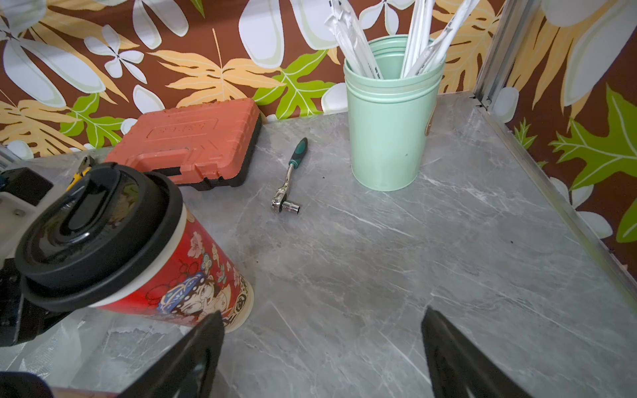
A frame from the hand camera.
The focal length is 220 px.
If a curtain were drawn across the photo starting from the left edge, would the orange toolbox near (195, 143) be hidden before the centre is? Yes
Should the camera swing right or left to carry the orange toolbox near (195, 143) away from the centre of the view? Right
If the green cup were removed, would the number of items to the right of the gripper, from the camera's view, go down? Yes
